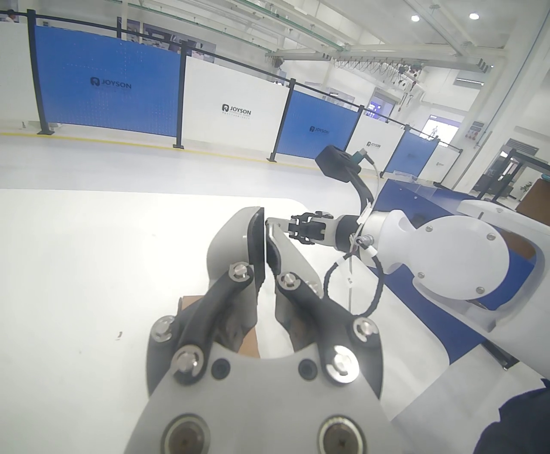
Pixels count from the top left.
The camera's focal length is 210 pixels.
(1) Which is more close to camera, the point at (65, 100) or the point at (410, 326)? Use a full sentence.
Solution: When the point at (65, 100) and the point at (410, 326) are compared by distance to the camera, the closer is the point at (410, 326).
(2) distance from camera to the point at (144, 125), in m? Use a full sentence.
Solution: The z-distance from the camera to the point at (144, 125) is 2.55 m.
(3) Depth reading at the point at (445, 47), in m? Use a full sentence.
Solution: From the lens, the point at (445, 47) is about 4.18 m away.
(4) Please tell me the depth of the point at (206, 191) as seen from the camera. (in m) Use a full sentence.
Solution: Looking through the camera, the point at (206, 191) is about 2.05 m away.
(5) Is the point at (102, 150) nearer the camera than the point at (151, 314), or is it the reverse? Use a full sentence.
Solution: Between the point at (102, 150) and the point at (151, 314), the one more in the foreground is the point at (151, 314).
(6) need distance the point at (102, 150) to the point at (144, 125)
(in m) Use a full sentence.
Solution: Going straight from the point at (102, 150) to the point at (144, 125) covers 0.63 m.
